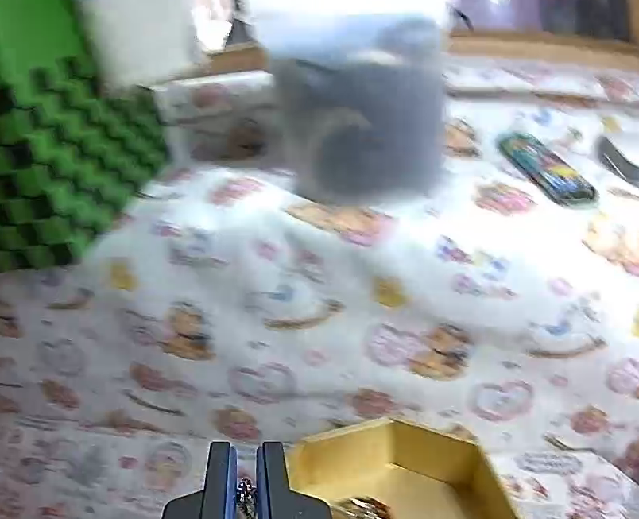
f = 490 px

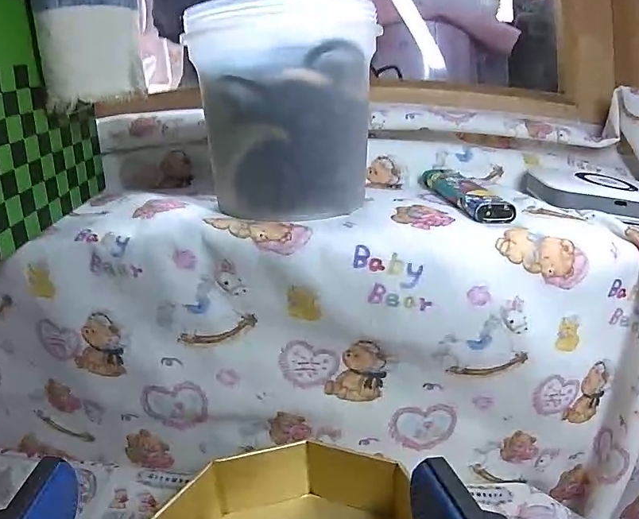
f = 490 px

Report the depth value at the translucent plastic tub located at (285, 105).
Approximately 20.7 centimeters.
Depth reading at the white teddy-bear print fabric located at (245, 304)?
Close to 22.2 centimeters.
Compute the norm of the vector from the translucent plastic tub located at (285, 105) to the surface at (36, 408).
22.4 centimeters
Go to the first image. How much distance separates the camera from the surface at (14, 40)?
16.0 centimeters or so.
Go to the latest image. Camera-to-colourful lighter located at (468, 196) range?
Depth: 23.5 centimeters.
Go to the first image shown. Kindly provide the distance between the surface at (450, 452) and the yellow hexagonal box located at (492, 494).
Roughly 3.3 centimeters in a straight line.
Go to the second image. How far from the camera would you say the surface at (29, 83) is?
The camera is 21.0 centimeters from the surface at (29, 83).
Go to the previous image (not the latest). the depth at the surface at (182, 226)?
Its depth is about 22.3 centimeters.
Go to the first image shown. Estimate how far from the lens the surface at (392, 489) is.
About 24.1 centimeters from the camera.
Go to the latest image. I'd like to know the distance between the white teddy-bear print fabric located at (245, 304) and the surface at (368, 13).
That's roughly 14.7 centimeters.
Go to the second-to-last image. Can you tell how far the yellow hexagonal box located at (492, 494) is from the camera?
Close to 20.3 centimeters.
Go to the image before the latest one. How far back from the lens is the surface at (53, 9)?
The depth is 18.3 centimeters.
